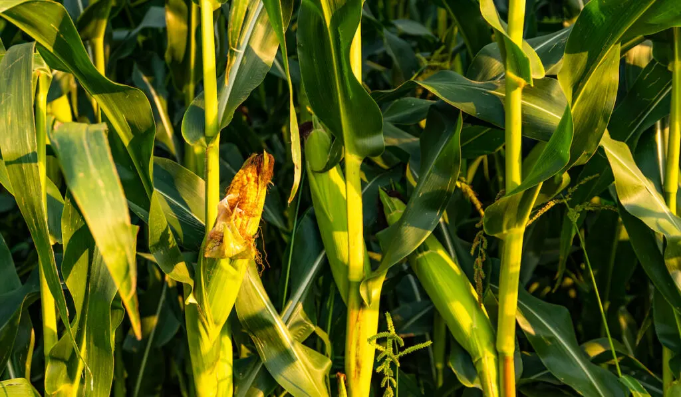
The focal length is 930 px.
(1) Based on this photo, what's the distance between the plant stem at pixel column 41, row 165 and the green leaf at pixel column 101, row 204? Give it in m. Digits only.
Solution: 0.323
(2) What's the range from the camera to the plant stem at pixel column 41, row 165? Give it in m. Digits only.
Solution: 1.344
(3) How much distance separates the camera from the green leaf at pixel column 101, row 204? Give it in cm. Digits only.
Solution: 106.7
